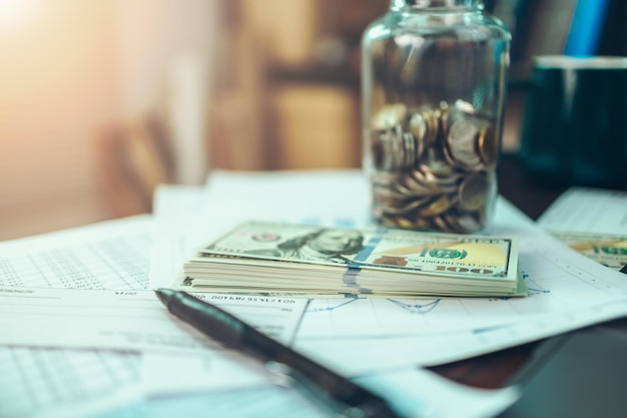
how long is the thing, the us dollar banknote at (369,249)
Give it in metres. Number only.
0.147
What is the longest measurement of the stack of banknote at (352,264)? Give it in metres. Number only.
0.152
